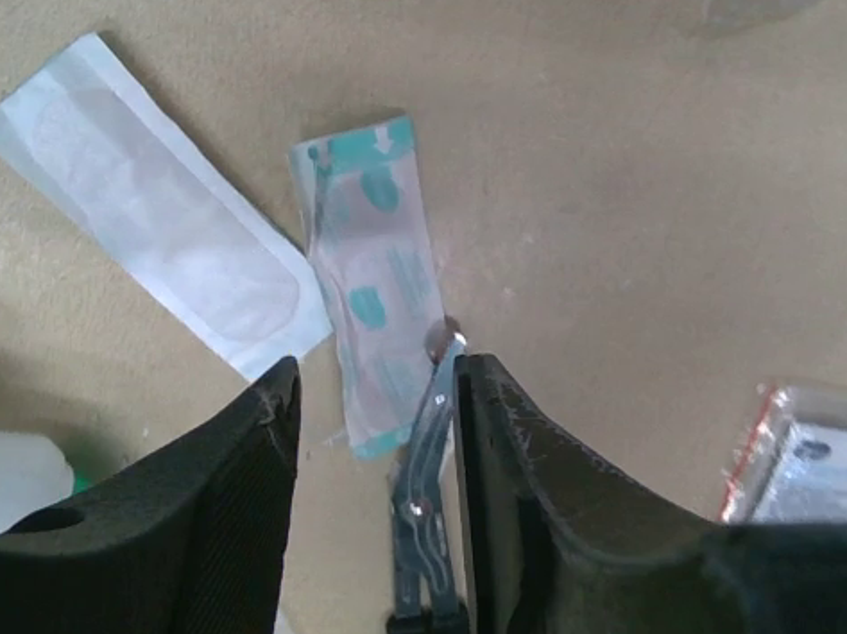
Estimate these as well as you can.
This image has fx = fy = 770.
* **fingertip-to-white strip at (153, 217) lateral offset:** left by 5.4 cm
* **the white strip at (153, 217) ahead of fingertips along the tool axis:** 3.7 cm
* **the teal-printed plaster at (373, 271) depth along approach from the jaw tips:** 3.9 cm
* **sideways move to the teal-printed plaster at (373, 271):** left by 0.6 cm
